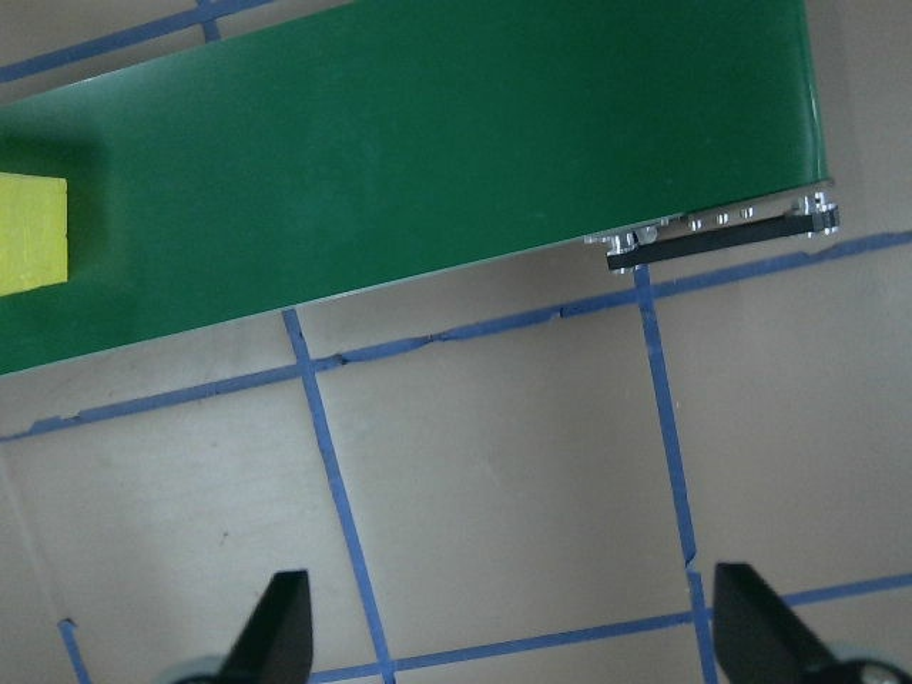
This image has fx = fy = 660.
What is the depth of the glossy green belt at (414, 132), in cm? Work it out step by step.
Real size ≈ 42.3 cm
Endpoints: (69, 214), (807, 40)
Apparent size = √((807 − 69)² + (214 − 40)²) = 758 px
Depth = focal length × real size ÷ apparent size = 660 × 42.3 ÷ 758 = 36.8 cm
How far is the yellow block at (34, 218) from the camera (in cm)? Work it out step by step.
Real size ≈ 6.2 cm
Endpoints: (34, 177), (34, 288)
Apparent size = 288 − 177 = 111 px
Depth = focal length × real size ÷ apparent size = 660 × 6.2 ÷ 111 = 36.9 cm
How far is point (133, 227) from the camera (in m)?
0.383
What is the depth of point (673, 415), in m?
0.460
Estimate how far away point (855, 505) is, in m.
0.464
